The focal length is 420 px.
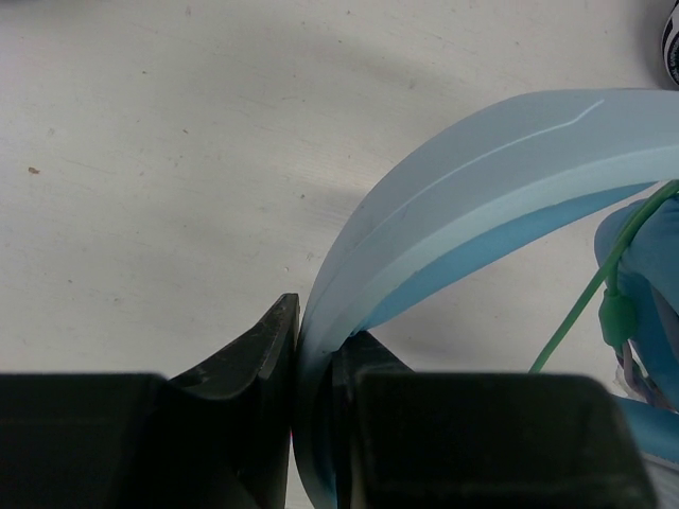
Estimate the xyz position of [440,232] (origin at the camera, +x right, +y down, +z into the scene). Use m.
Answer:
(0.021, -0.005, 0.079)

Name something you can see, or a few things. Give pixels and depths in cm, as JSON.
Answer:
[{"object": "ear cup", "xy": [647, 265], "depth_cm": 13.7}, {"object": "wide headband", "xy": [477, 159], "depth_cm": 8.4}]

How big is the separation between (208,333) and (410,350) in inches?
6.27

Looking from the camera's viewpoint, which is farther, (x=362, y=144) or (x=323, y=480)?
(x=362, y=144)

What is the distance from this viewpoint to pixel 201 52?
0.958 ft

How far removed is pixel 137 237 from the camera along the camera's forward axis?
0.981 feet

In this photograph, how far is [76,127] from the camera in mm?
286

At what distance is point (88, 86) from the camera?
0.284 meters

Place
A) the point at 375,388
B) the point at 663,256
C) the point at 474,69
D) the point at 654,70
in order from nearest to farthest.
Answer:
1. the point at 375,388
2. the point at 663,256
3. the point at 474,69
4. the point at 654,70

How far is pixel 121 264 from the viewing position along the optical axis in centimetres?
29.9

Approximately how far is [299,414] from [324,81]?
26.4cm

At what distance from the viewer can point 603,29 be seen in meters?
0.332

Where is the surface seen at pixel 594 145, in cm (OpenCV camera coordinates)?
(4.7, -2.0, 7.3)

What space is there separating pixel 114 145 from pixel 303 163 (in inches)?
5.28

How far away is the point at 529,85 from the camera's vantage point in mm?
329

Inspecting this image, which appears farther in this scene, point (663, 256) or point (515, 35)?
point (515, 35)

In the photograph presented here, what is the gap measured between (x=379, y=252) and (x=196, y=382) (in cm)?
4.3

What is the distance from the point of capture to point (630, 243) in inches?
5.61
